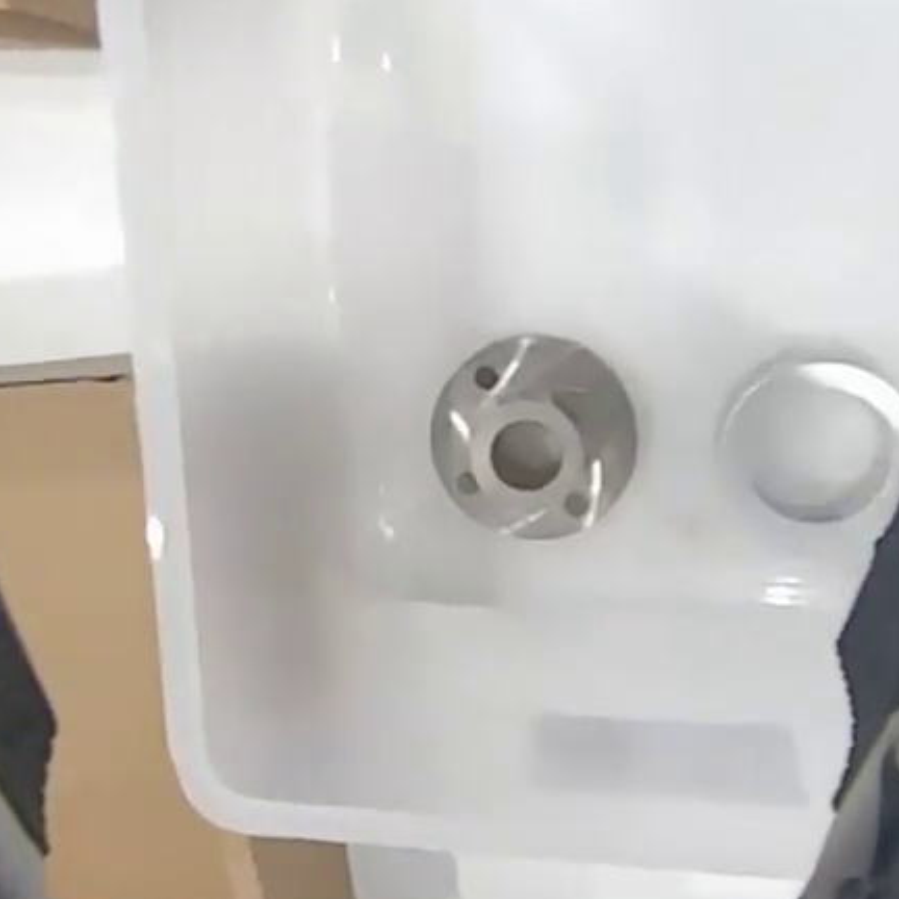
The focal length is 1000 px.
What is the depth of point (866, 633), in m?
0.107
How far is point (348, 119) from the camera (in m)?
0.264
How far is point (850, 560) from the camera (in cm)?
26.2
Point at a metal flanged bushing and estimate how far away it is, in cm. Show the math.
Pixel: (529, 419)
Edges: (431, 437), (635, 437)
Size in the image = 635 - 431 = 204 px
Actual size ≈ 5.3 cm
Distance from the camera = focal length × actual size / size in the image = 1000 × 5.3 / 204 = 26.0 cm
